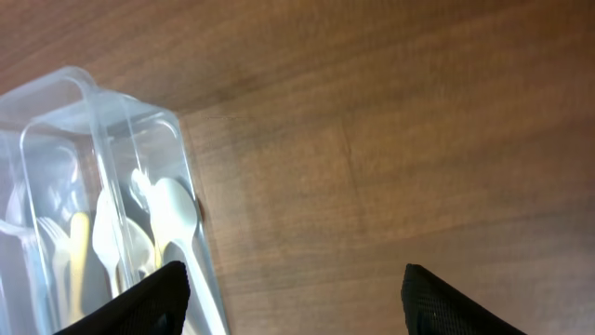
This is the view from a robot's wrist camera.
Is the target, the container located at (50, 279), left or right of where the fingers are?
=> Left.
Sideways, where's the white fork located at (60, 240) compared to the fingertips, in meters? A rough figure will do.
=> Left by 0.26 meters.
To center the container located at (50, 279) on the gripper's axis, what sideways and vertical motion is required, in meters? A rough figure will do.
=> Left by 0.28 meters, down by 0.19 meters.
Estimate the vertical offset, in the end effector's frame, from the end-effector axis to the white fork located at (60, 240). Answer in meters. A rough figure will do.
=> Down by 0.14 meters.
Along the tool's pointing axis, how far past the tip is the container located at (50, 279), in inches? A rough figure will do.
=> ~7 inches.
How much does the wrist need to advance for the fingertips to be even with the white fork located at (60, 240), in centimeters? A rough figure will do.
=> ~20 centimeters.
